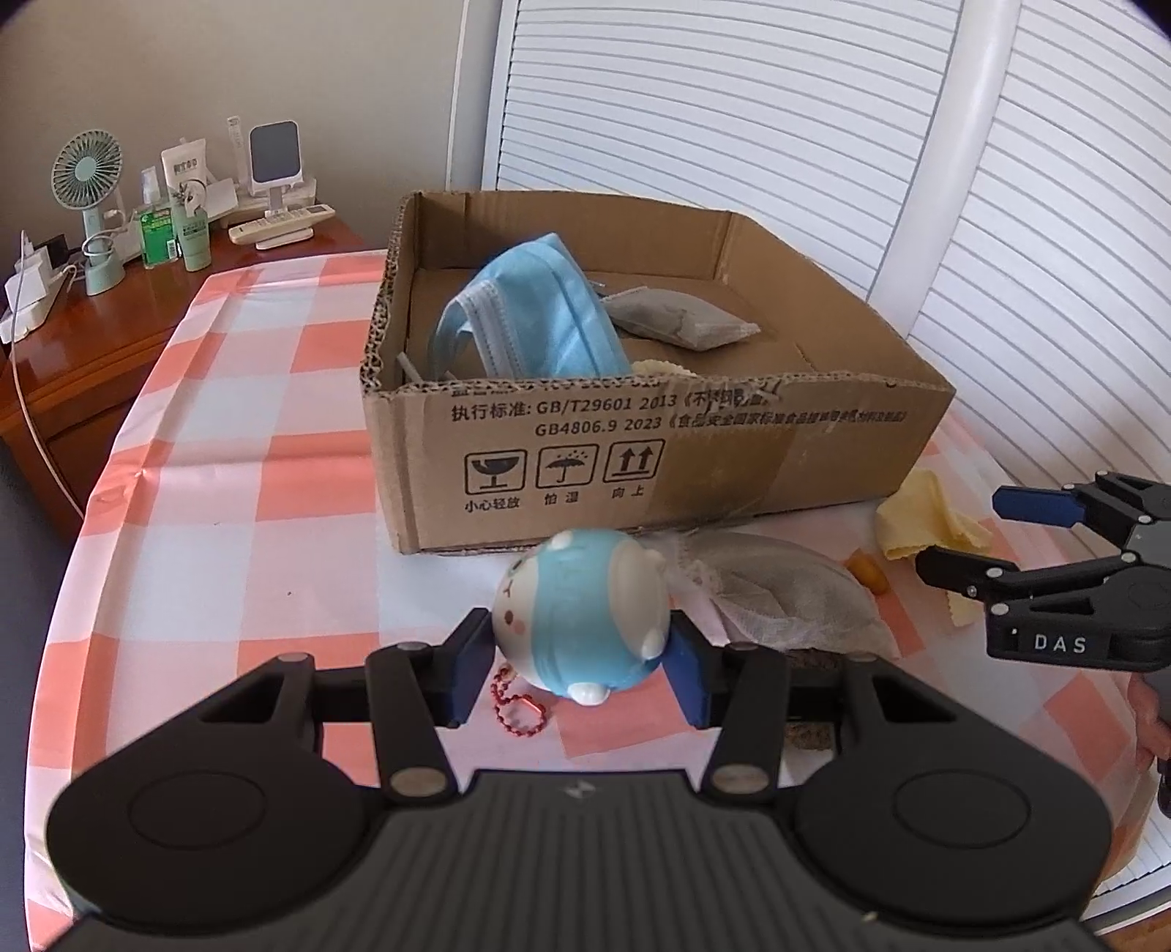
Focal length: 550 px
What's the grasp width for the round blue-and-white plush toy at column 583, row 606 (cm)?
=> 4.3 centimeters
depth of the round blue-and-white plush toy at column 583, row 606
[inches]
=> 4.8 inches
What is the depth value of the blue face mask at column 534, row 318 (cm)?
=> 19.2 centimeters
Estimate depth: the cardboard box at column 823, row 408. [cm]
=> 19.3 centimeters
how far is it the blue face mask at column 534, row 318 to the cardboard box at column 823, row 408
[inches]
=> 4.5 inches
